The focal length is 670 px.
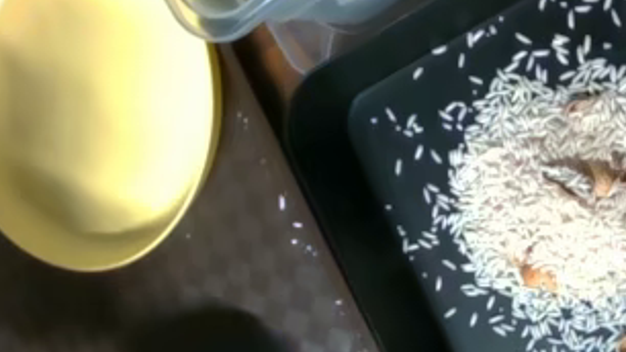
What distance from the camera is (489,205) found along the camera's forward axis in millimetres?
276

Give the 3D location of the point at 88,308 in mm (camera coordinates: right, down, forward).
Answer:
(-128, 76, 392)

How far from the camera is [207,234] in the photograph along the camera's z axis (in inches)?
13.67

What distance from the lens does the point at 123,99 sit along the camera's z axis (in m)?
0.36

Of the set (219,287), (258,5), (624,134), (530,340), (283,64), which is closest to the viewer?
(258,5)

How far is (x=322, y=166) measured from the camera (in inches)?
11.80

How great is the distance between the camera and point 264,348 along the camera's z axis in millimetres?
340

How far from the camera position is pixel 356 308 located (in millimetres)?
290

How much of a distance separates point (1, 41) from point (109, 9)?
7.9 centimetres

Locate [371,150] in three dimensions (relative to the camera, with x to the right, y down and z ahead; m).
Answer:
(0.027, -0.011, 0.300)

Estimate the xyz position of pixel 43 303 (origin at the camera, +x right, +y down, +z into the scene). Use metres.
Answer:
(-0.159, 0.077, 0.408)

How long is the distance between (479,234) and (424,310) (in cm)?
4.4

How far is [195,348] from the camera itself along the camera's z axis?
1.182 ft

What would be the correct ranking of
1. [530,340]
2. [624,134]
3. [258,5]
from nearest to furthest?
[258,5]
[624,134]
[530,340]

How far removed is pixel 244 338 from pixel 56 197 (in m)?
0.14

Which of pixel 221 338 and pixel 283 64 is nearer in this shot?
pixel 283 64

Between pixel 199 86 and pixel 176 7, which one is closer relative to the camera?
pixel 176 7

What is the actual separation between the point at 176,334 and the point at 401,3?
0.21m

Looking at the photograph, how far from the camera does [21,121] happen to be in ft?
1.30

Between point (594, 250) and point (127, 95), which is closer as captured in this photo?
point (594, 250)

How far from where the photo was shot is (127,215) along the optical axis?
1.208 ft

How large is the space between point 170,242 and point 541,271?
19.2cm

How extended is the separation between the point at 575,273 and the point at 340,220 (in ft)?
0.34
